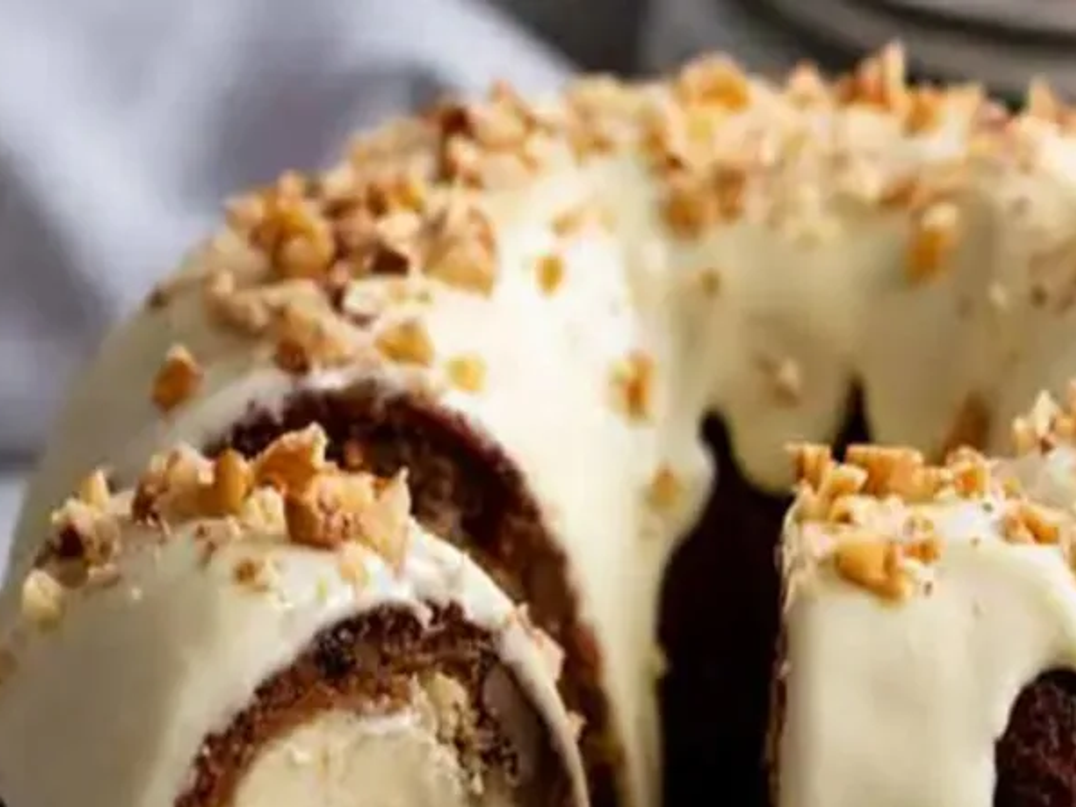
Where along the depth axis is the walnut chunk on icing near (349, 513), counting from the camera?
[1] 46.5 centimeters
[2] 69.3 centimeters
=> 2
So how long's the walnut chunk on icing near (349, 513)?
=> 1.7 centimeters
